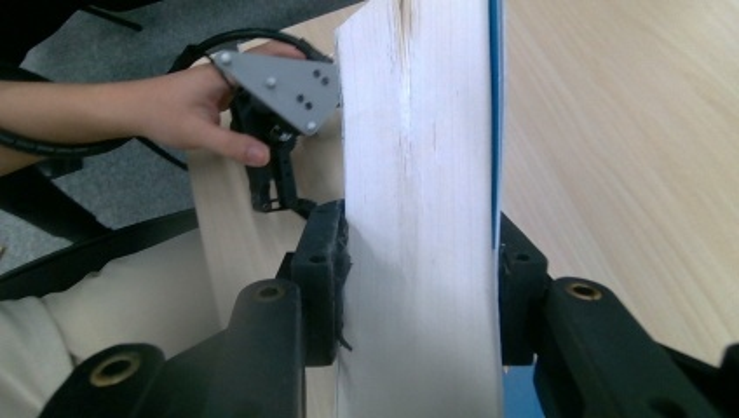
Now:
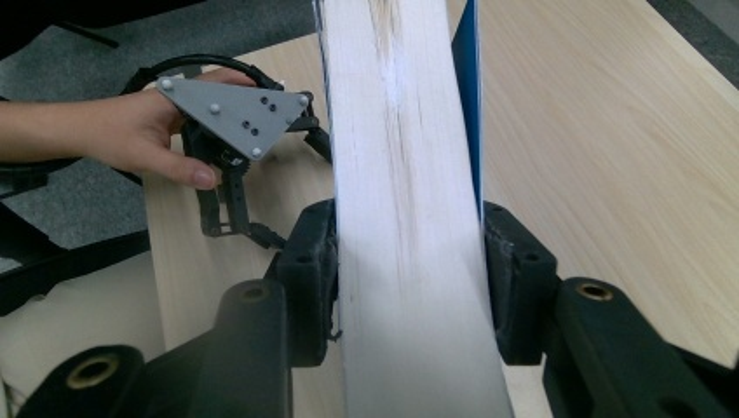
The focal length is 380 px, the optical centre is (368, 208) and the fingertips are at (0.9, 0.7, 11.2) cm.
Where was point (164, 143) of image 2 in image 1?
[215, 120]
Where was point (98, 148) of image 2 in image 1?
[153, 127]
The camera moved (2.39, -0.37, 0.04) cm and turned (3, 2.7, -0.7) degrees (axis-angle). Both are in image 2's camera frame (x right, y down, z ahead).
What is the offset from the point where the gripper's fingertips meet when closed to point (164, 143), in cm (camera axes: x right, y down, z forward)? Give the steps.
Match in image 1: (215, 120)
Lens distortion: small
Corrected for the turn = (215, 120) rotated by (-3, -2.7, 0.7) degrees = (197, 137)
Shift in x = 197 − 164 = 33 px
Pixels from centre = 197 − 368 = -171 px
Depth = (focal length × move right − pixels from centre × move ahead) / shift = (380 × 2.39 − (-171) × 0.04) / 33 = (908.2 − (-6.84)) / 33 = 915.04 / 33 = 27.7 cm
Right of the camera = (x − centre x) × depth / focal length = (164 − 368) × 27.7 / 380 = -14.9 cm
Down from the camera = (y − centre y) × depth / focal length = (143 − 208) × 27.7 / 380 = -4.7 cm
Offset = (right, down, depth) − fingertips = (-14.9, -4.7, 27.7) − (0.9, 0.7, 11.2) = (-15.8, -5.4, 16.5) cm
Is that point where the fingertips would close? no
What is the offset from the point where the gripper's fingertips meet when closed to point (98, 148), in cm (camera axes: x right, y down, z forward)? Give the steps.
Match in image 1: (153, 127)
Lens distortion: small
Corrected for the turn = (153, 127) rotated by (-3, -2.7, 0.7) degrees = (132, 143)
Shift in x = 132 − 98 = 34 px
Pixels from centre = 132 − 368 = -236 px
Depth = (focal length × move right − pixels from centre × move ahead) / shift = (380 × 2.39 − (-236) × 0.04) / 34 = (908.2 − (-9.44)) / 34 = 917.64 / 34 = 27.0 cm
Right of the camera ≈ -19.4 cm
Down from the camera ≈ -4.3 cm
Offset = (right, down, depth) − fingertips = (-19.4, -4.3, 27.0) − (0.9, 0.7, 11.2) = (-20.3, -5.0, 15.8) cm
Is that point where the fingertips would close? no
